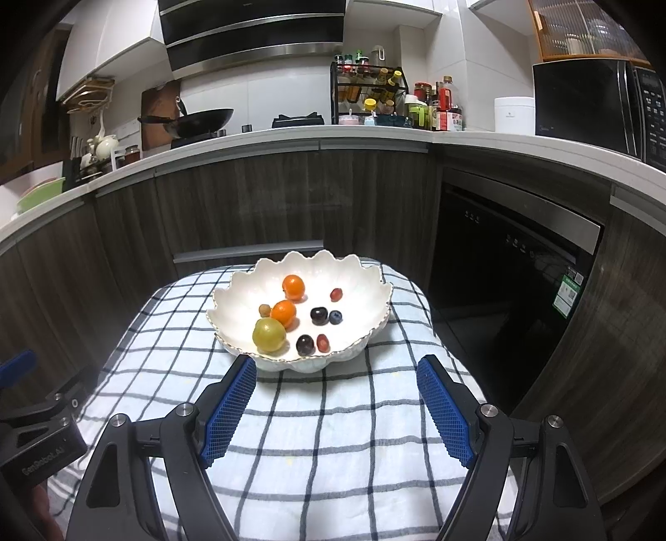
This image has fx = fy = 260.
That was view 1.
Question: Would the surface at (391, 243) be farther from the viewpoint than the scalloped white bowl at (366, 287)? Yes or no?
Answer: yes

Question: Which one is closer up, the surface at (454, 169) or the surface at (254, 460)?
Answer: surface at (254, 460)

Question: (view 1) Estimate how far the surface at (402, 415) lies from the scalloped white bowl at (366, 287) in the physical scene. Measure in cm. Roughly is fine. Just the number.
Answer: 23

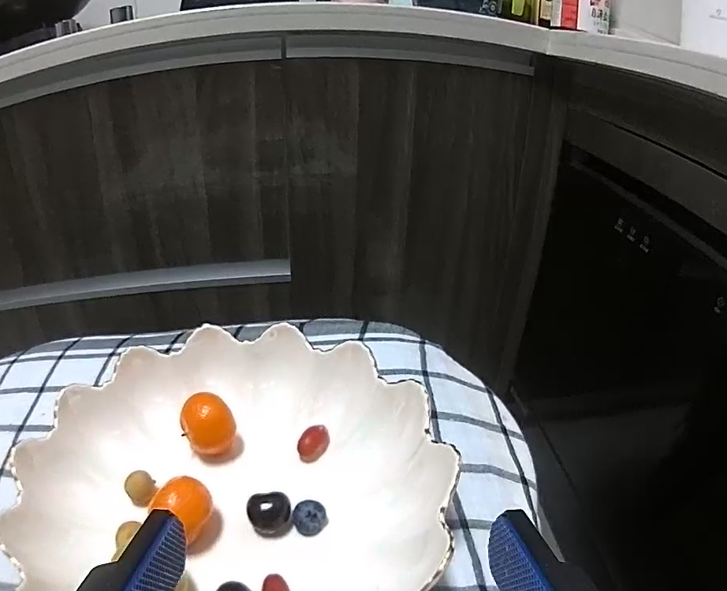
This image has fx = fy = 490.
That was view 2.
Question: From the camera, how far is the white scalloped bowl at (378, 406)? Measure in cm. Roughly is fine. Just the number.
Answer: 33

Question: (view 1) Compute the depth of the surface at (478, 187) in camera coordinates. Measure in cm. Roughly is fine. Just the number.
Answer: 56

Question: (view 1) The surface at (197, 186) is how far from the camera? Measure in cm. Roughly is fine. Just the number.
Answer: 72

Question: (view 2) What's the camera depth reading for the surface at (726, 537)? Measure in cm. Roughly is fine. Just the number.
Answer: 34

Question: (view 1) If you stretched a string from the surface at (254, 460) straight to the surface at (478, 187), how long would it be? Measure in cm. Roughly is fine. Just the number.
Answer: 72

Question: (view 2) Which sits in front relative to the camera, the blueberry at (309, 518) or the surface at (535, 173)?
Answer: blueberry at (309, 518)

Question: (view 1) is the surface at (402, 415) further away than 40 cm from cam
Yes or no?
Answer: no

